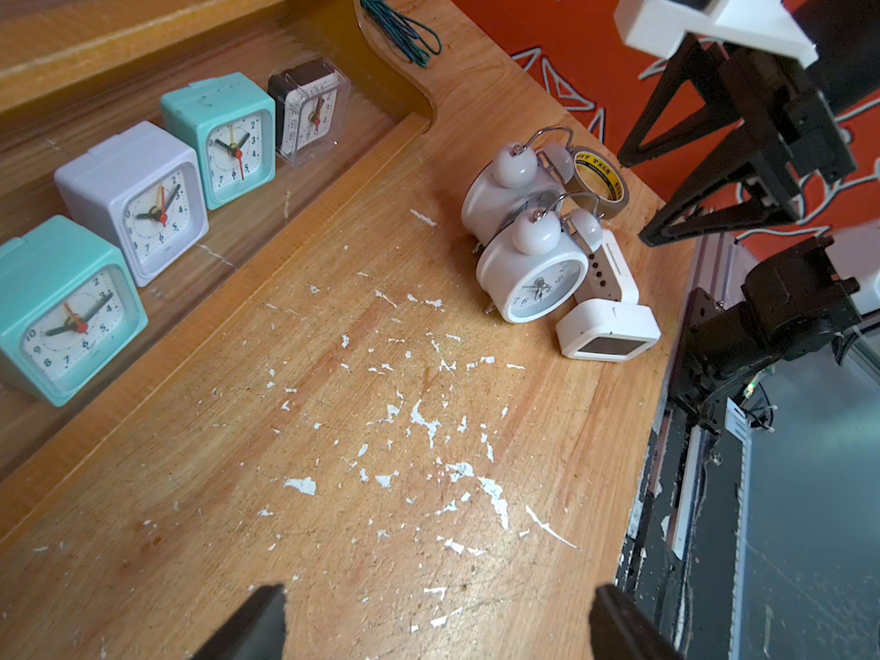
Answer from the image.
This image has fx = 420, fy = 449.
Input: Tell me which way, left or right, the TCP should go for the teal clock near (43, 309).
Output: left
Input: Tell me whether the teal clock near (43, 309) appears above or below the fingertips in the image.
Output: above
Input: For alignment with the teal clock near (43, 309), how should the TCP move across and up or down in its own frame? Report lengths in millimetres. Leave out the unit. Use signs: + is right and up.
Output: [-158, 29]
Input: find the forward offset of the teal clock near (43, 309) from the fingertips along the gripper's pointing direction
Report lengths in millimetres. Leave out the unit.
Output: 100
